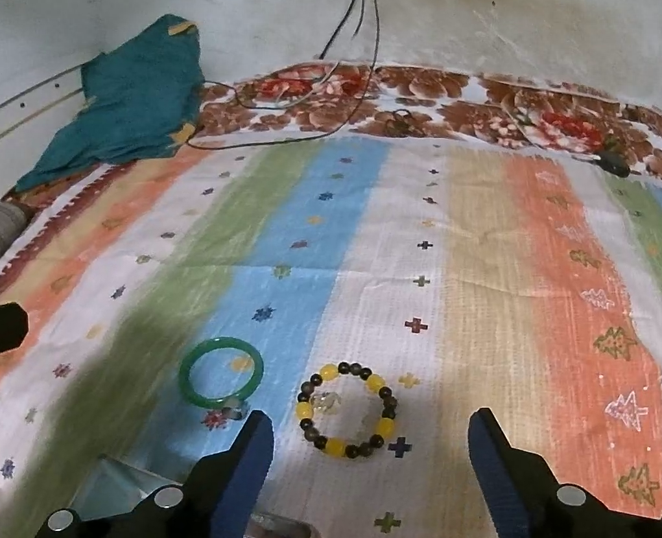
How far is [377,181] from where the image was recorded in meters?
0.571

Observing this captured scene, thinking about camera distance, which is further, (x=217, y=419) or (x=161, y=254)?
(x=161, y=254)

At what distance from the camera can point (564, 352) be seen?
0.973ft

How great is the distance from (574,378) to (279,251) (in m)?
0.329

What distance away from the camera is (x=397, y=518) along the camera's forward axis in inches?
8.15

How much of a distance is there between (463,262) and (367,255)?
102mm

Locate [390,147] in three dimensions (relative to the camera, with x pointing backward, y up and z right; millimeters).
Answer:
(-680, 217, 99)

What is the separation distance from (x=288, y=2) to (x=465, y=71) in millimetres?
490

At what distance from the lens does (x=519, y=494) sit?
0.223 feet

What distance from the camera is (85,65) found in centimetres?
99.8

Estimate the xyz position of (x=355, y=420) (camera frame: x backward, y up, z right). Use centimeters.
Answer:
(-27.1, -10.8, 1.6)

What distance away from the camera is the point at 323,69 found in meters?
0.960

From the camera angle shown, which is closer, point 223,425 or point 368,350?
point 223,425

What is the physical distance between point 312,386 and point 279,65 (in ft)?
3.170

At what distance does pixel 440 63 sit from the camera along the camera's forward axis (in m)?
0.884

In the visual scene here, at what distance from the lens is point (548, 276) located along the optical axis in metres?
0.374

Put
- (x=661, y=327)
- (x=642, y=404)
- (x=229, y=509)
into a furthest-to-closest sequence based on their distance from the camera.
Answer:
(x=661, y=327) → (x=642, y=404) → (x=229, y=509)

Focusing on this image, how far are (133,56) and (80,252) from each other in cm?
79.0

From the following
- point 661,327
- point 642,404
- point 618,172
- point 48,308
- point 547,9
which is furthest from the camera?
point 547,9

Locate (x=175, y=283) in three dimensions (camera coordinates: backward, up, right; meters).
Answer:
(-0.420, -0.012, -0.173)

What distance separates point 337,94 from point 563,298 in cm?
75.0

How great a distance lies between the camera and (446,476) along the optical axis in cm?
22.6
